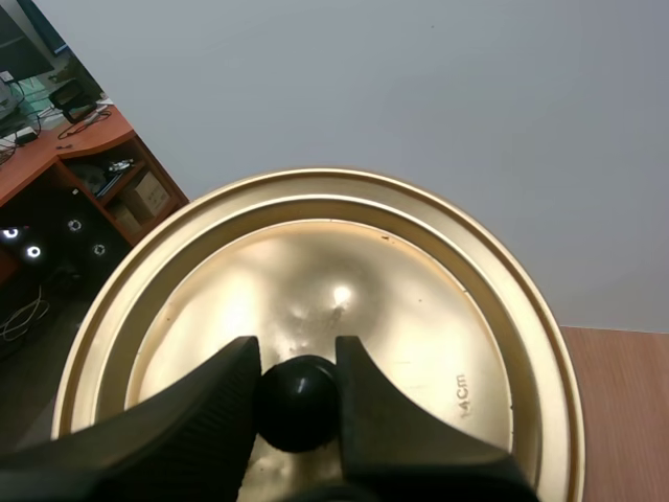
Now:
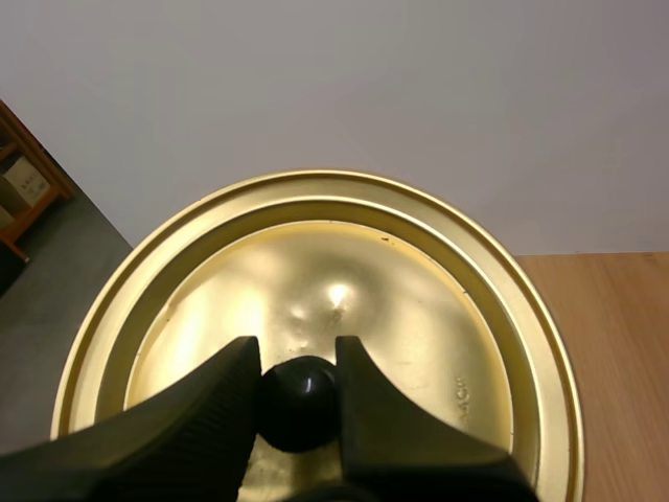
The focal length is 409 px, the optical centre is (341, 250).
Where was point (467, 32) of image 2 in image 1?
[609, 141]
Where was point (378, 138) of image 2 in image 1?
[504, 223]
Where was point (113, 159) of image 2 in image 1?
hidden
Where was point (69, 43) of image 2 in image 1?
[234, 144]
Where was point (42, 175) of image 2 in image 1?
[163, 187]
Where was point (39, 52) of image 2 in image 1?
[209, 151]
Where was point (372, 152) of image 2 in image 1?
[496, 234]
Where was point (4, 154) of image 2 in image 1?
[136, 170]
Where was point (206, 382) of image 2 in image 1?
on the gripper
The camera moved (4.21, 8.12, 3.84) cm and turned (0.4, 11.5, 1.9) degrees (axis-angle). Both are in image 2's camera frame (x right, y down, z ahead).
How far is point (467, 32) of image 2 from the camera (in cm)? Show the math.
Same point in image 1: (609, 141)
Lens distortion: small
Without the rotation = (609, 141) rotated by (-0.4, -11.5, -1.9) degrees = (501, 148)
Parallax in y = 148 − 32 = 116 px
Pixels from centre = 148 − 250 = -102 px
Depth = (focal length × move down − pixels from centre × move ahead) ÷ parallax = (409 × 8.12 − (-102) × 3.84) ÷ 116 = (3321.08 − (-391.68)) ÷ 116 = 3712.76 ÷ 116 = 32.0 cm
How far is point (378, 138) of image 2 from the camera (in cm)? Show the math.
Same point in image 1: (504, 223)
Lens distortion: small
Without the rotation = (504, 223) rotated by (-0.4, -11.5, -1.9) degrees = (414, 224)
Parallax in y = 224 − 138 = 86 px
Pixels from centre = 224 − 250 = -26 px
Depth = (focal length × move down − pixels from centre × move ahead) ÷ parallax = (409 × 8.12 − (-26) × 3.84) ÷ 86 = (3321.08 − (-99.84)) ÷ 86 = 3420.92 ÷ 86 = 39.8 cm
